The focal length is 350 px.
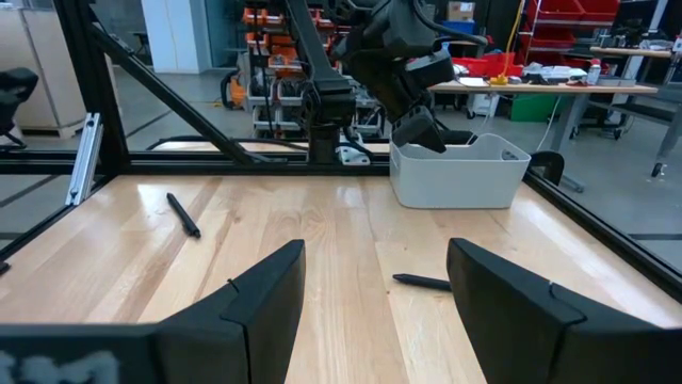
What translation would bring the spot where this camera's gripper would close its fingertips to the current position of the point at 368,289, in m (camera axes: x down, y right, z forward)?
(0.081, 0.016, 0.248)

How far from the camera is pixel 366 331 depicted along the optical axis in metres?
0.308

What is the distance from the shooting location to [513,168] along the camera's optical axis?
0.487 meters

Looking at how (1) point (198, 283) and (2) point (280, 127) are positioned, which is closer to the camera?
(1) point (198, 283)

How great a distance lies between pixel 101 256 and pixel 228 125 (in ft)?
10.514

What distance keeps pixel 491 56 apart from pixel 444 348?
2.537 metres

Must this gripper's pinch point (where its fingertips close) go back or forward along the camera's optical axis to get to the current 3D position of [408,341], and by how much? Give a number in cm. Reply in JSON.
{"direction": "forward", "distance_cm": 19.0}

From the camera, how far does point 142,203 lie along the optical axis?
509mm

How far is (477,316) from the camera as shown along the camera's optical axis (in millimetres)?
85

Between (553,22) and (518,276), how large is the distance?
178.52 inches

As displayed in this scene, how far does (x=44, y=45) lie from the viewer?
2951 mm

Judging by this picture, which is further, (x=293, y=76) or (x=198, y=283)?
(x=293, y=76)

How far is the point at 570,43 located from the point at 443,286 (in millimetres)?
4322

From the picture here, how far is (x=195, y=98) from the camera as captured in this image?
13.693 ft

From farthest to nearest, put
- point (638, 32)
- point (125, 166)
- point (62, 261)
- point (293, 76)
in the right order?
point (638, 32) → point (293, 76) → point (125, 166) → point (62, 261)

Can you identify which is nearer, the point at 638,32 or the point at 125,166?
the point at 125,166

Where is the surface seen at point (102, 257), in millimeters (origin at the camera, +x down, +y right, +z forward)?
(73, -274, 389)

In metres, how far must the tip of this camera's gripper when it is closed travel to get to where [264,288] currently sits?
0.047

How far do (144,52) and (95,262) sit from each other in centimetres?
577.4

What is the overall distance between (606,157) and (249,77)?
11.375 ft

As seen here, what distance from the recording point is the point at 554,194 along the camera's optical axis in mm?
550

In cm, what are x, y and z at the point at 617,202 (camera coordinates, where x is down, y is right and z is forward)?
(6.2, 203.3, 251.8)

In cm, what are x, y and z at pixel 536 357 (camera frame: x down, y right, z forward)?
(3.1, 3.6, 6.4)

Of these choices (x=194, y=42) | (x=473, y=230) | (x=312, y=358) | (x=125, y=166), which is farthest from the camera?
(x=194, y=42)

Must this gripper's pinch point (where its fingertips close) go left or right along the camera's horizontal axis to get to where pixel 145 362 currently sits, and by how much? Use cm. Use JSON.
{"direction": "left", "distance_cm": 3.1}

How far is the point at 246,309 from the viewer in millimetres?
62

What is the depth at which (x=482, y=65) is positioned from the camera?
2.359 meters
